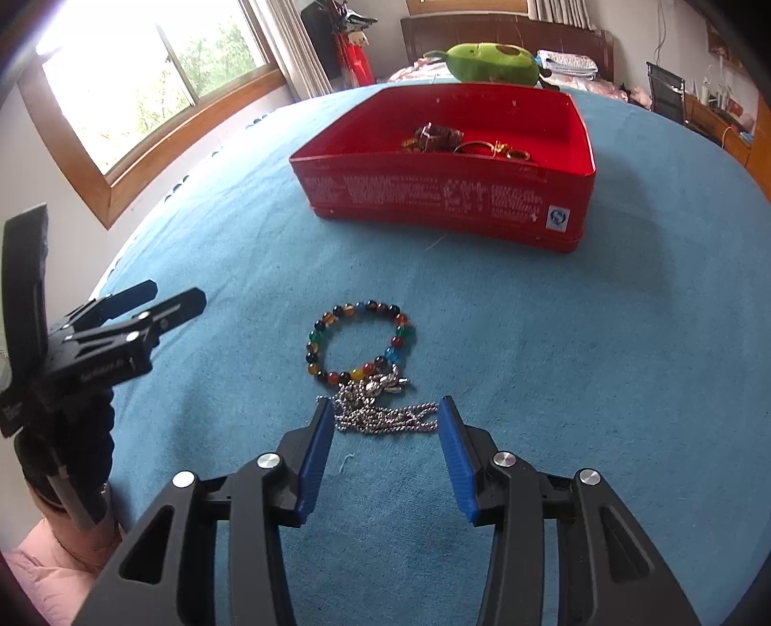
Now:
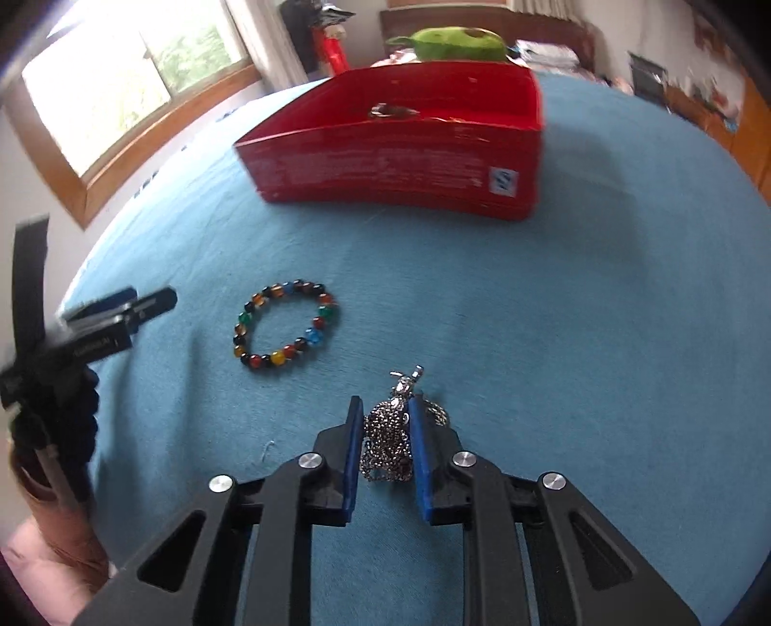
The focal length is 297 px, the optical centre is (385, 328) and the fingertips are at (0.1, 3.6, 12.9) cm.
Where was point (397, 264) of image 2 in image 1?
[462, 291]
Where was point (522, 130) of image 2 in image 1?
[578, 174]
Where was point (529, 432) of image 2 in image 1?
[577, 442]
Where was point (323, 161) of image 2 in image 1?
[385, 185]
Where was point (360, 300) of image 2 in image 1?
[431, 323]
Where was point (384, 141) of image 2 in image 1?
[448, 172]
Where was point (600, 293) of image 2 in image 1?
[635, 322]
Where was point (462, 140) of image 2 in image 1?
[523, 179]
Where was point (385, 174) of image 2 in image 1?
[448, 202]
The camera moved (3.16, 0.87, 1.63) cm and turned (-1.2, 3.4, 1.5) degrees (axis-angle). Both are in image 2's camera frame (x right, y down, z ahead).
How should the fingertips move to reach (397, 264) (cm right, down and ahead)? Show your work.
In image 1: (462, 291)
Lens distortion: small
Without the rotation = (462, 291) rotated by (1.2, -3.4, -1.5) degrees = (443, 283)
Disparity in x = 443 - 397 = 46 px
Pixels from centre = 443 - 385 = 58 px
Depth = (focal length × move right - pixels from centre × move ahead) / disparity = (297 × 3.16 - 58 × 1.63) / 46 = (938.52 - 94.54) / 46 = 843.98 / 46 = 18.3 cm
Right of the camera = (x - centre x) × depth / focal length = (397 - 385) × 18.3 / 297 = 0.7 cm
Down from the camera = (y - centre y) × depth / focal length = (264 - 328) × 18.3 / 297 = -3.9 cm
From the fingertips = (right, down, depth) - fingertips = (0.7, -3.9, 18.3) - (0.1, 3.6, 12.9) = (0.6, -7.5, 5.4) cm
Between the fingers? no
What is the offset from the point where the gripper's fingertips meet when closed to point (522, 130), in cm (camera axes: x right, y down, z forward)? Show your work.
In image 1: (578, 174)
Lens distortion: too large to triangulate
Depth ≈ 12.2 cm
Right of the camera ≈ 7.4 cm
Down from the camera ≈ -10.8 cm
From the fingertips = (right, down, depth) - fingertips = (7.4, -10.8, 12.2) - (0.1, 3.6, 12.9) = (7.3, -14.4, -0.7) cm
Between the fingers? no
